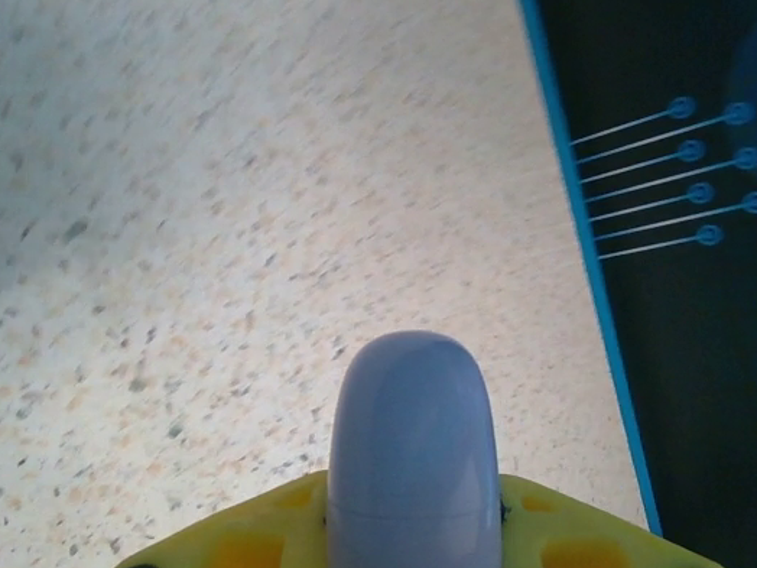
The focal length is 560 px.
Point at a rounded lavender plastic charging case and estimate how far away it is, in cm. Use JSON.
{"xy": [412, 447], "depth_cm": 6.2}
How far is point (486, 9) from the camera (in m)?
0.395
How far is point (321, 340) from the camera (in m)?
0.213
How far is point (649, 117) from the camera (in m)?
0.484
